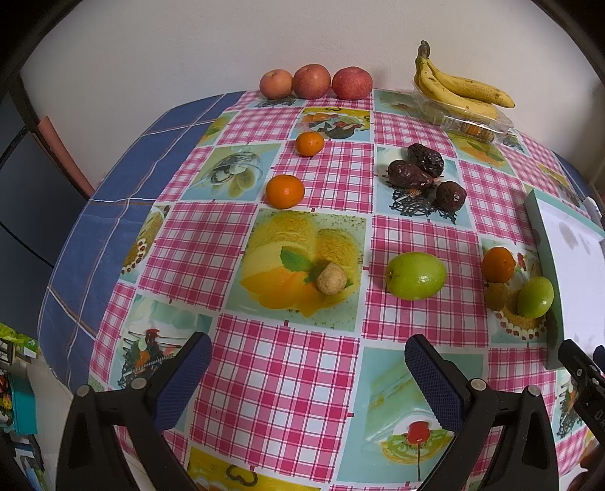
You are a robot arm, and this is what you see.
What gripper opening do I need for the small brown-yellow fruit at x=331, y=282? (Unit: millimeters) Roughly is fine.
=> 22mm
Need the farther of the blue cloth at x=124, y=212 and the green fruit at x=414, y=275 from the camera.
=> the blue cloth
Check which of the small orange at x=284, y=190 and the small brown-yellow fruit at x=331, y=282 is farther from the camera.
=> the small orange
